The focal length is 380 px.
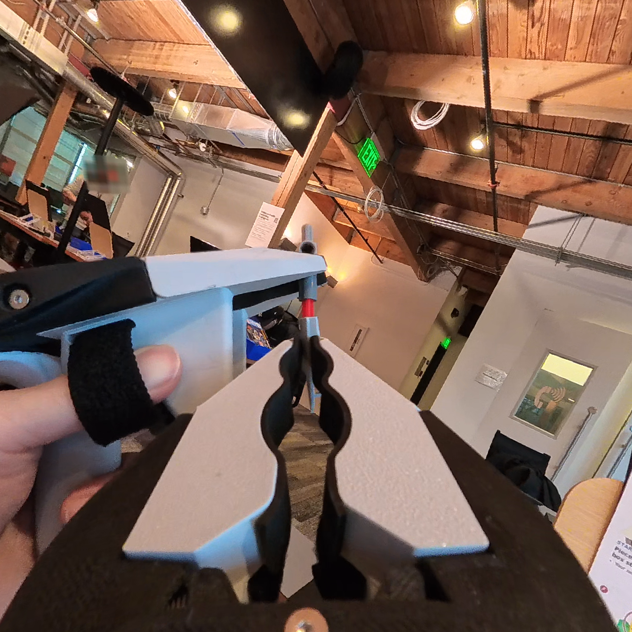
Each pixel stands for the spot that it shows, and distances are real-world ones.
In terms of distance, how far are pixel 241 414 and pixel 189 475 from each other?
0.021 meters

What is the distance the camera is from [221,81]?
4.727m

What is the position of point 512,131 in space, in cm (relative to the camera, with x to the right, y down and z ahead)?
(178.4, -161.2, 375.0)

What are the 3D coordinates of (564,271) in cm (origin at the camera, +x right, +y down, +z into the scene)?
(269.8, -42.5, 425.4)

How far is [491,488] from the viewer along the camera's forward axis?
7.1 centimetres

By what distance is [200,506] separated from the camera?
2.61 inches

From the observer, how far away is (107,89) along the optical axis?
9.042 feet

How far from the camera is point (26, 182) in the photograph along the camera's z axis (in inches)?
159.83

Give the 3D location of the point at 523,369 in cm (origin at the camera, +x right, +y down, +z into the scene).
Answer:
(227.8, 63.4, 415.1)

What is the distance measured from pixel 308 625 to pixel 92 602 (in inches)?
1.31

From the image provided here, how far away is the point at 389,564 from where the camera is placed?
0.061 metres

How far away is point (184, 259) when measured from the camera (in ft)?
0.430

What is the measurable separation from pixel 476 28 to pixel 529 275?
246.1 cm

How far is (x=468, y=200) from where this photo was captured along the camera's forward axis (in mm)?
5276

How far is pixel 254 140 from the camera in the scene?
4.612m

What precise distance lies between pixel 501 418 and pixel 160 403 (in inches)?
182.61
